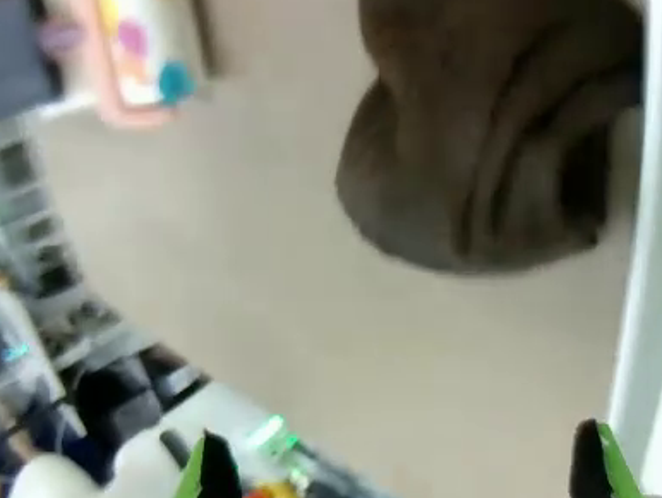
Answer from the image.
* **z offset point x=259, y=107 from point x=645, y=244:** 170 millimetres.
* **line length point x=611, y=129 to point x=539, y=241:** 57 millimetres.
* **point x=23, y=340 z-depth:** 2279 millimetres.
* **estimated depth of point x=611, y=129:** 217 millimetres.
* **distance between point x=259, y=107 and point x=146, y=158:** 185 millimetres.
* **point x=146, y=158 z distance from camera:** 514 millimetres.
